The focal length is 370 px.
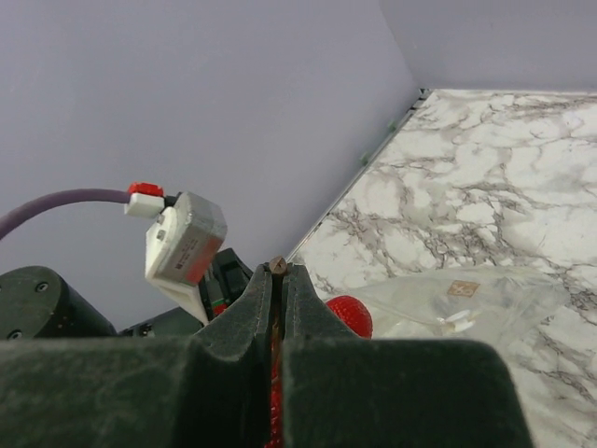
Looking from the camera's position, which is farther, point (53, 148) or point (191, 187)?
point (191, 187)

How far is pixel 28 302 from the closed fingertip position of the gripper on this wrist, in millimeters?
137

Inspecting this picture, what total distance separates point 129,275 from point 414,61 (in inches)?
28.47

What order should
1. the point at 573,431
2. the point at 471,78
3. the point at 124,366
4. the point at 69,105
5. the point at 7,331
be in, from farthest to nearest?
the point at 471,78, the point at 69,105, the point at 573,431, the point at 7,331, the point at 124,366

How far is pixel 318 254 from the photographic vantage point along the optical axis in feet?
2.325

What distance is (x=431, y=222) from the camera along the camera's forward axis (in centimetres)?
59.7

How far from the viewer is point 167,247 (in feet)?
0.634

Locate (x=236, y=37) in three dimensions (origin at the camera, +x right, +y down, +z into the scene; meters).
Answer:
(-0.108, -0.314, 0.604)

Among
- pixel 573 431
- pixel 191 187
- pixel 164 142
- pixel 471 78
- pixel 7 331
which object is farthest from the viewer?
pixel 471 78

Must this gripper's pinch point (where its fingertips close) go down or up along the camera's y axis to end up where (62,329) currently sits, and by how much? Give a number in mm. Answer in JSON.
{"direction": "down", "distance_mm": 32}

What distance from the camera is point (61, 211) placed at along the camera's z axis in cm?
55.3

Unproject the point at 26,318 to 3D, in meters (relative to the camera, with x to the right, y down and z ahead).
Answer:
(-0.133, 0.045, 0.175)

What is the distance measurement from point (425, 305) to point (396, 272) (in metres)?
0.083

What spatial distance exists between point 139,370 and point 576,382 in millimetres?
481

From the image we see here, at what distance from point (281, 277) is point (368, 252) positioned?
20.79 inches

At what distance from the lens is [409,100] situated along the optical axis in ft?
2.790

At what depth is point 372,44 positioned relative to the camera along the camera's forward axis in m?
0.746

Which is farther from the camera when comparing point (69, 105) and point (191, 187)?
point (191, 187)

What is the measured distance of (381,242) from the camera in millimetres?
635

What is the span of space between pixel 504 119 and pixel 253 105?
443mm

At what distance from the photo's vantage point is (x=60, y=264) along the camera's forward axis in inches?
22.73

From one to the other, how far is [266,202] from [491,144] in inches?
16.62

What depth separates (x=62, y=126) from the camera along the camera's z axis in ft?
1.696

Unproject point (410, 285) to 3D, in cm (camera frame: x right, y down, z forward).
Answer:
(16.4, 8.7, 54.7)

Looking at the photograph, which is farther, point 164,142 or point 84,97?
point 164,142

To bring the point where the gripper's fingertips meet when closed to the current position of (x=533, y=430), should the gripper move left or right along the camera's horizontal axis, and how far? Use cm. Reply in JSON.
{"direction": "right", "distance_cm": 24.6}

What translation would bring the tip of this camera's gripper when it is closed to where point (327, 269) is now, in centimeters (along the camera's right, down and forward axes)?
(5.4, 5.9, 52.3)
